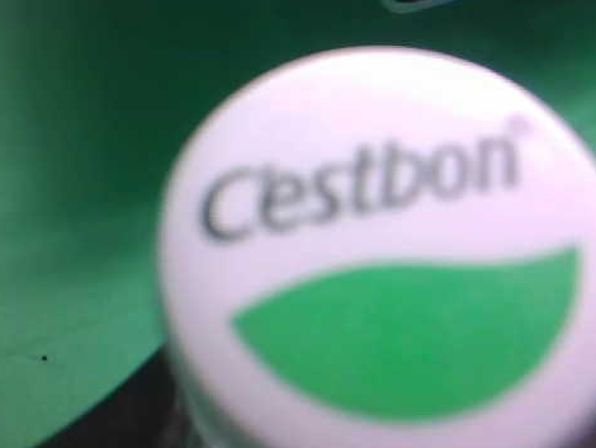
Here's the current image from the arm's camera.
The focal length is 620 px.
Which one's further back, the spot at column 76, row 311 or the spot at column 46, row 105?
A. the spot at column 76, row 311
B. the spot at column 46, row 105
Answer: B
From the viewpoint of this shot, is the spot at column 14, row 125 under 30 inches away?
A. Yes
B. No
Answer: A
Let me know whether the spot at column 1, row 359 is farther from the camera than 10 inches.
A. No
B. Yes
Answer: B
